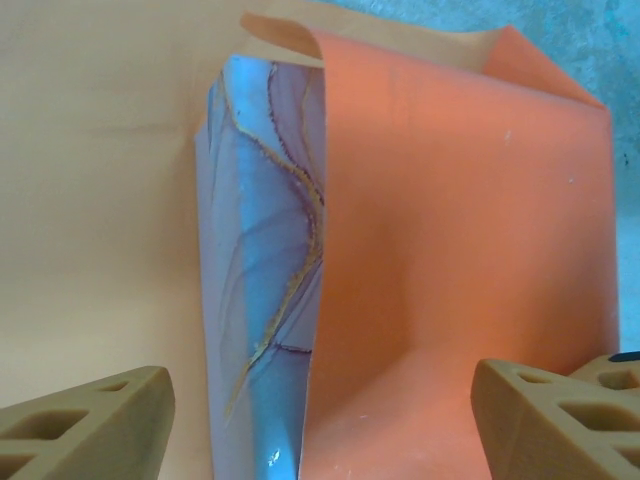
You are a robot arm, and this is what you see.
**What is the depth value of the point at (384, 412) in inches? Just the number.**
4.0

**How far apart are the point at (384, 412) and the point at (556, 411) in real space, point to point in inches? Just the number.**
1.8

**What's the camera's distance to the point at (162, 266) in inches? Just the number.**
5.7

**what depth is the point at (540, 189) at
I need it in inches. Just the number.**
5.0

